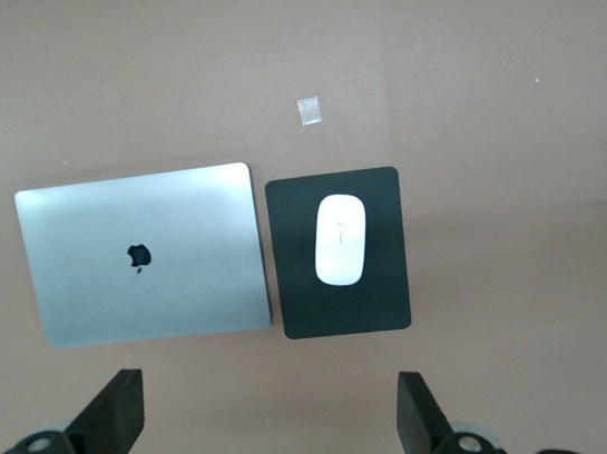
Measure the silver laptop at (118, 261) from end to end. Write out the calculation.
Physical size ≈ 30.6 cm
Edges: (32, 273), (259, 244)
Size in pixels = √((259 − 32)² + (273 − 244)²) = 229 px
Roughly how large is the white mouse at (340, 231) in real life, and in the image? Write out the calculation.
Physical size ≈ 11.2 cm
Edges: (340, 195), (340, 285)
Size in pixels = 285 − 195 = 90 px
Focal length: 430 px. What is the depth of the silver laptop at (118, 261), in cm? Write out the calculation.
Depth = focal length × physical size / size in pixels = 430 × 30.6 / 229 = 57.5 cm
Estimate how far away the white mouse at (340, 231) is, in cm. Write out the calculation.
Depth = focal length × physical size / size in pixels = 430 × 11.2 / 90 = 53.5 cm
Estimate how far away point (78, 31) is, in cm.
51.6
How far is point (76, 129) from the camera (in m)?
0.54
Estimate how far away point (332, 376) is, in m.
0.57
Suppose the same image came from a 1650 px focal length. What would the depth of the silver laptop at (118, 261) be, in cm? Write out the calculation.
Depth = focal length × physical size / size in pixels = 1650 × 30.6 / 229 = 220.5 cm
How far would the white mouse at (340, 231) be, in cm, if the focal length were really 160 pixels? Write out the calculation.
Depth = focal length × physical size / size in pixels = 160 × 11.2 / 90 = 19.9 cm
